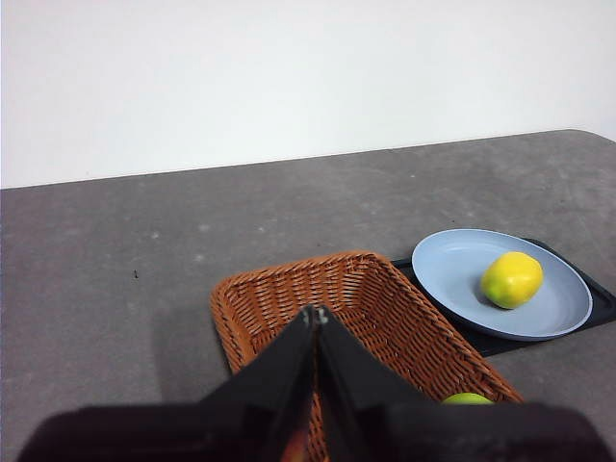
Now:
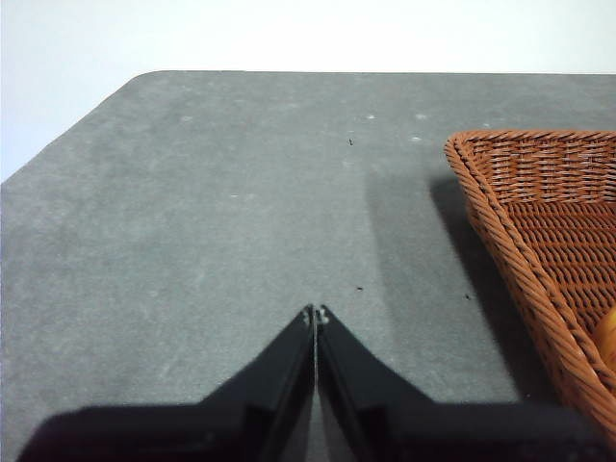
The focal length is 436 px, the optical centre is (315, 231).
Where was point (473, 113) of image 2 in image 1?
[249, 215]
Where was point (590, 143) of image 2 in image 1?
[327, 267]
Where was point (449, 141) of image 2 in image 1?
[214, 290]
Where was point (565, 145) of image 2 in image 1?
[309, 272]
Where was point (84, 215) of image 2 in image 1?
out of view
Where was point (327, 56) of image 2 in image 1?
[105, 164]
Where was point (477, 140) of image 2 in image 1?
[240, 284]
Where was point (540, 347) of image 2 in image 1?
out of view
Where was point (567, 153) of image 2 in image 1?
[311, 278]
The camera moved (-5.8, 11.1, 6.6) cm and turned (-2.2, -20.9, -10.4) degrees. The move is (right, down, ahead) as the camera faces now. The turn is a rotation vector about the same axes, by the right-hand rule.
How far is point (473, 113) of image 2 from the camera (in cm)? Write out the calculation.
Match in image 1: (249, 215)
Lens distortion: small
Corrected for the turn = (249, 215) rotated by (2.2, 20.9, 10.4) degrees = (415, 201)
Disparity in y = 201 − 113 = 88 px
Pixels from centre = 201 − 231 = -30 px
Depth = (focal length × move down − pixels from centre × move ahead) ÷ disparity = (436 × 11.1 − (-30) × 6.6) ÷ 88 = (4839.6 − (-198)) ÷ 88 = 5037.6 ÷ 88 = 57.2 cm
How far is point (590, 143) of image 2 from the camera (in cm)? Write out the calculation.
Match in image 1: (327, 267)
Lens distortion: small
Corrected for the turn = (327, 267) rotated by (2.2, 20.9, 10.4) degrees = (488, 269)
Disparity in y = 269 − 143 = 126 px
Pixels from centre = 269 − 231 = 38 px
Depth = (focal length × move down − pixels from centre × move ahead) ÷ disparity = (436 × 11.1 − 38 × 6.6) ÷ 126 = (4839.6 − 250.8) ÷ 126 = 4588.8 ÷ 126 = 36.4 cm
